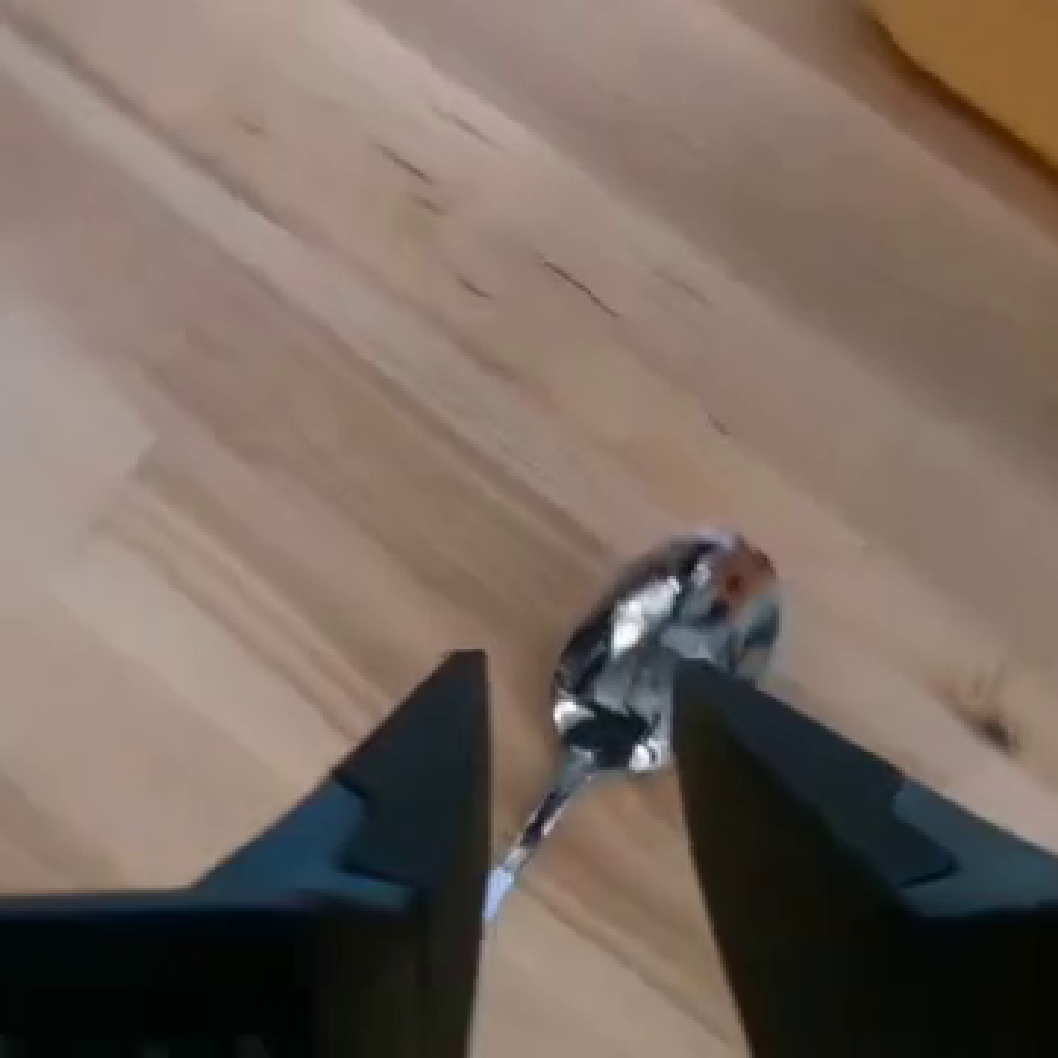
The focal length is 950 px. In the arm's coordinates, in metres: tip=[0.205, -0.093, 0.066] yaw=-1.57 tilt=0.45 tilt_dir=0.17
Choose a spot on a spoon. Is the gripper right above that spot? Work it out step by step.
Spoon: at (668, 624)
Spot straight below the gripper: (601, 663)
Offset right in the image ≈ 0.012 m
Offset up in the image ≈ 0.007 m
Image right, in the arm's axes = (cos(yaw), sin(yaw)) = (cos(-1.57), sin(-1.57)) = (0.001, -1.000)
Image up, in the arm's axes = (-sin(yaw), cos(yaw)) = (1.000, 0.001)
Move = offset right × image right + offset up × image up = 0.012 × (0.001, -1.000) + 0.007 × (1.000, 0.001) = (0.007, -0.012) m
New position = tip + move = (0.205, -0.093) + (0.007, -0.012) = (0.212, -0.105) m
Distance to move = √(0.007² + (-0.012)²) = 0.014 m
Lined up (within 0.02 m)? 0.014 < 0.02, so yes
